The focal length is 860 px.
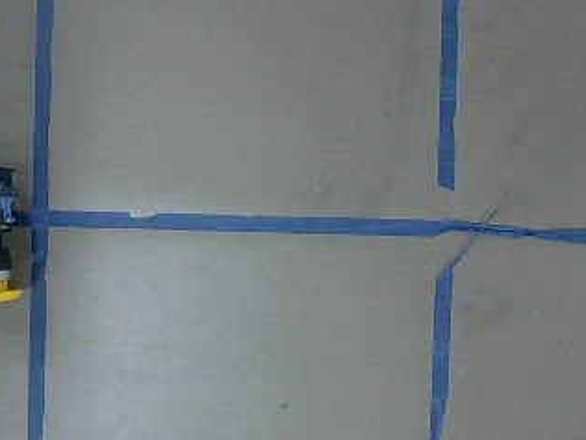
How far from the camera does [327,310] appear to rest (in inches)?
20.27

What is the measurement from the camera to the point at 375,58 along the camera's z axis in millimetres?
500

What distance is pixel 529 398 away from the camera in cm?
50.4

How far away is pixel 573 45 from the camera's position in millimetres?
486

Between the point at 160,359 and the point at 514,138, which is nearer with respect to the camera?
the point at 514,138

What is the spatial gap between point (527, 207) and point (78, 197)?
267mm

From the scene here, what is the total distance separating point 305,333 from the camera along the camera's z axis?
20.37 inches

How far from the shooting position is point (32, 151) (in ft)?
1.74

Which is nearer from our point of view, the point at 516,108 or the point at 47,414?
the point at 516,108

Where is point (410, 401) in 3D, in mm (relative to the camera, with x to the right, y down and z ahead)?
(70, 108, 512)

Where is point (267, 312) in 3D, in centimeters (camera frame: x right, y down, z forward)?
(-1.4, 5.5, 51.9)

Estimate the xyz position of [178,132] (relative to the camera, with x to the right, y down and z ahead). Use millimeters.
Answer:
(-67, -52, 518)

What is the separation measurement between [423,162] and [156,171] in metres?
0.16

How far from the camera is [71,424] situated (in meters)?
0.54

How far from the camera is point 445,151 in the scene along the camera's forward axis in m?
0.50

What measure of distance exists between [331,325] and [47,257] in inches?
6.91

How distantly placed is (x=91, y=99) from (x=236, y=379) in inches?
7.41

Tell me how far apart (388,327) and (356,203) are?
7.6 cm

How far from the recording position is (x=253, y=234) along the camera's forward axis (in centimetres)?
51.7

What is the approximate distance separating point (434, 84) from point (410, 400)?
187 millimetres
